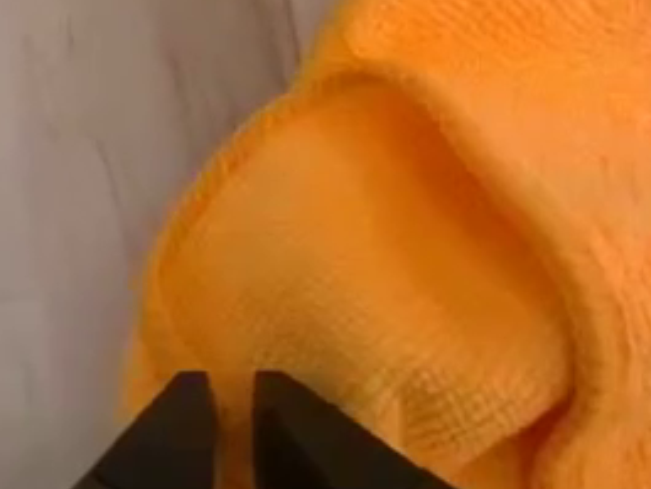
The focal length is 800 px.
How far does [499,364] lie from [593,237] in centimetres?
2.3

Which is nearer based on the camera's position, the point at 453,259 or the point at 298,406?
the point at 298,406

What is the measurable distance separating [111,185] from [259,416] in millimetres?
48

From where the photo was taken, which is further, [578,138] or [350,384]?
[578,138]

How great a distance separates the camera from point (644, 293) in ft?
0.381

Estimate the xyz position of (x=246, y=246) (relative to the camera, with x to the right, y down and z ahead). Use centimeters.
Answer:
(-1.2, 0.0, 11.6)

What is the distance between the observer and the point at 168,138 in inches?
5.16

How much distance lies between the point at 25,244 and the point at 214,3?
0.055m

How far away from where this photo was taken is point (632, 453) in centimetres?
11.9

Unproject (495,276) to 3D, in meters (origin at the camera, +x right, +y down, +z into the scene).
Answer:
(0.023, 0.005, 0.117)

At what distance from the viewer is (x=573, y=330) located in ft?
0.374

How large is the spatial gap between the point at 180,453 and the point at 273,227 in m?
0.046

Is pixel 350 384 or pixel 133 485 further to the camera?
pixel 350 384

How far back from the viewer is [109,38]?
0.133 meters

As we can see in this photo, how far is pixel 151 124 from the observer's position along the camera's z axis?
5.15 inches

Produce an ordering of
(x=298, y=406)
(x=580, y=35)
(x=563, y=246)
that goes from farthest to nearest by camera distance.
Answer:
(x=580, y=35) > (x=563, y=246) > (x=298, y=406)

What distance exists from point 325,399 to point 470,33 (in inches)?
2.69

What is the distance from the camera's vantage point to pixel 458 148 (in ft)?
0.406

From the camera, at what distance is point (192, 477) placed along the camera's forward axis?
0.073 meters

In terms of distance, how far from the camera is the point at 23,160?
12.2 cm

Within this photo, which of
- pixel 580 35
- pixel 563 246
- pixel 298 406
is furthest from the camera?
pixel 580 35

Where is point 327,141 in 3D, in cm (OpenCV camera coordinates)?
(0.0, -1.6, 12.5)
